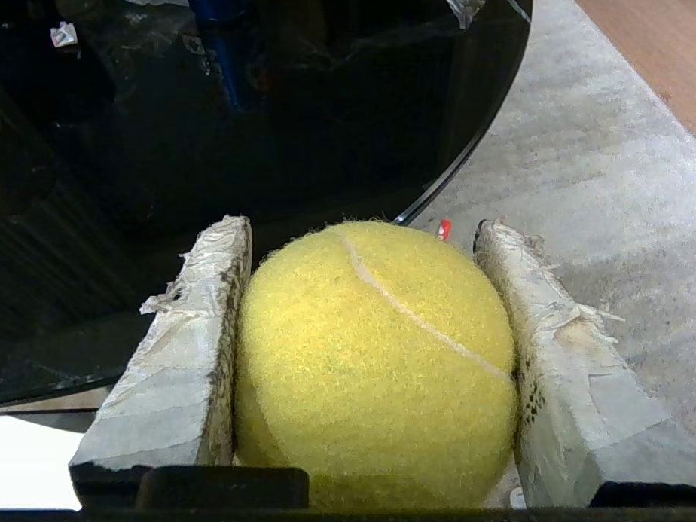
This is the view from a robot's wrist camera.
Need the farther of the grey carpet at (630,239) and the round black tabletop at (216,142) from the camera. the grey carpet
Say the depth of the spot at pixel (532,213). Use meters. about 0.849 m
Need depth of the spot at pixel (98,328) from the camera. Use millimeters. about 311 mm
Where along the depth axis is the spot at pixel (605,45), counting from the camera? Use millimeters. about 1042 mm
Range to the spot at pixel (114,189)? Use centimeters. about 36.7 cm
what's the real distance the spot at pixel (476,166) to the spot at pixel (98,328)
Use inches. about 29.4 in
